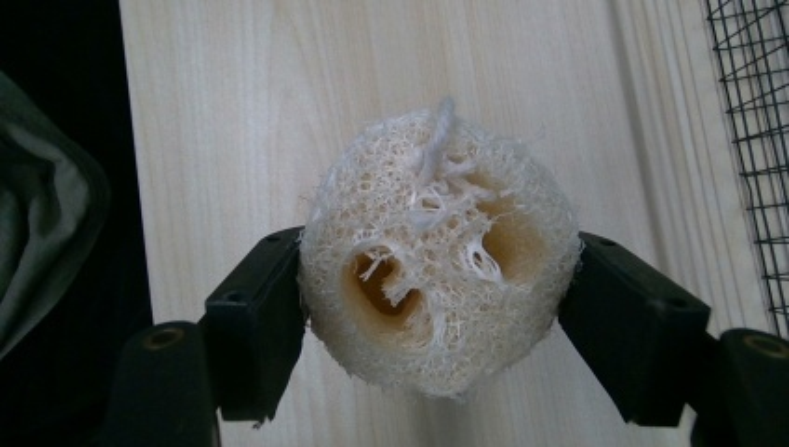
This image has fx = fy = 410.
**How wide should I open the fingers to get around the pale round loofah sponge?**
5.1 centimetres wide.

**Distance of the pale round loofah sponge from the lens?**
Around 7.2 centimetres.

